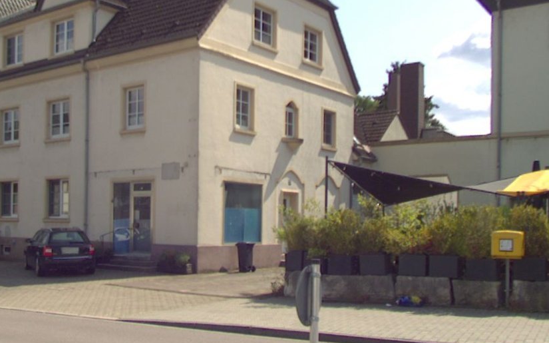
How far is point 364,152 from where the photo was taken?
30389mm

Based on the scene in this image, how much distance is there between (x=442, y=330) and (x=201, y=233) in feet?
37.6

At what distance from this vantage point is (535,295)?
12.5 m

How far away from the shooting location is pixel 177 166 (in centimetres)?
2103

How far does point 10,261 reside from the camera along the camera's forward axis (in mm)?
25617

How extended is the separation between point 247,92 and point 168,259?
644cm

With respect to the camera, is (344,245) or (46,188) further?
(46,188)

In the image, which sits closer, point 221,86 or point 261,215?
point 221,86

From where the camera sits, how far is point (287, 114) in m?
25.6

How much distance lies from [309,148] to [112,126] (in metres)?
7.83

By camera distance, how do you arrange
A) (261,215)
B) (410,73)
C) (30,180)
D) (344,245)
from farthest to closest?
(410,73) → (30,180) → (261,215) → (344,245)

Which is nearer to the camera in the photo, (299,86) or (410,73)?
(299,86)

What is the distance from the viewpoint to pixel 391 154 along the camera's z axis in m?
30.3

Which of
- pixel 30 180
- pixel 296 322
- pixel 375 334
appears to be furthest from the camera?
pixel 30 180

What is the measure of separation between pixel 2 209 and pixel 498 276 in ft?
67.8

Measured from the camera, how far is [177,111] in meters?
21.1

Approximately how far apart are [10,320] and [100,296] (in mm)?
4342

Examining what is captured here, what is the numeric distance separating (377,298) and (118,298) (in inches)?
231

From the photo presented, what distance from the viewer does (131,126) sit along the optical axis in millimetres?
22530

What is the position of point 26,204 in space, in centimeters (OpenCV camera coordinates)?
(-988, 126, 2532)

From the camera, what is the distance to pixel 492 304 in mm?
12665

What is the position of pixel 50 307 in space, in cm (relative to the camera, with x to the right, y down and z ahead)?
(-465, 274, 1322)

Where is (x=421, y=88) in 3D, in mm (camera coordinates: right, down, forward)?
(8358, -4640, 40812)
